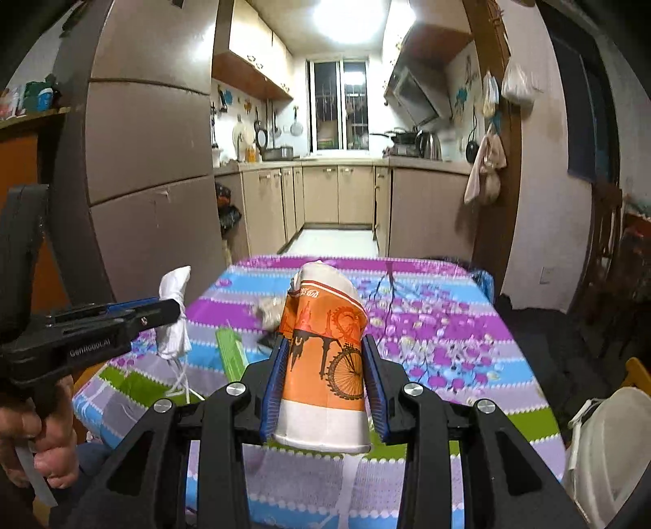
camera-to-spot at (x=225, y=263) distance ... 105.3 centimetres.
pixel of the crumpled orange paper cup ... (x=326, y=358)
front-most of the spot at (x=158, y=278), the spot at (x=122, y=385) ... The spot at (x=122, y=385).
